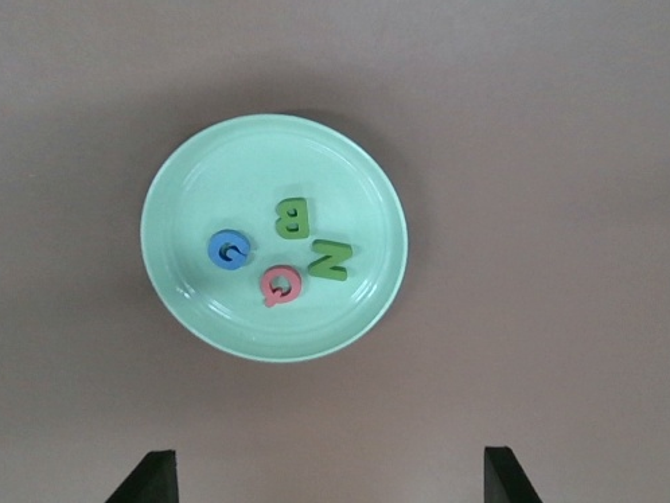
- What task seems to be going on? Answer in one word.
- Sorting
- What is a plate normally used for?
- Serving food
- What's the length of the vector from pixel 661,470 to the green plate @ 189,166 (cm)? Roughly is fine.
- Looks like 53 cm.
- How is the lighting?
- The lighting is dim but even, with soft shadows and a few small glints.
